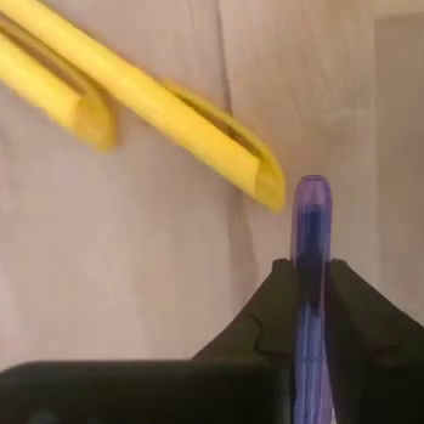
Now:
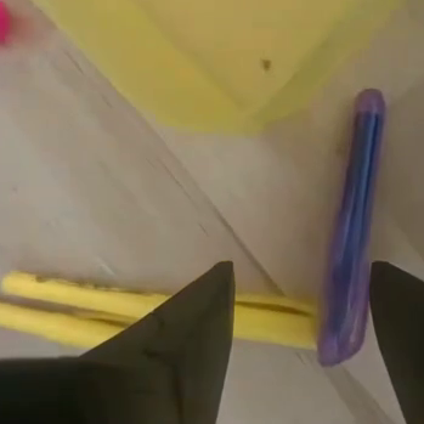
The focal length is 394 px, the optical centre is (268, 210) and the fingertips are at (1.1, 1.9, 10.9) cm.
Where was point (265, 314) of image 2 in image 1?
[199, 118]
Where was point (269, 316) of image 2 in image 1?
[201, 122]
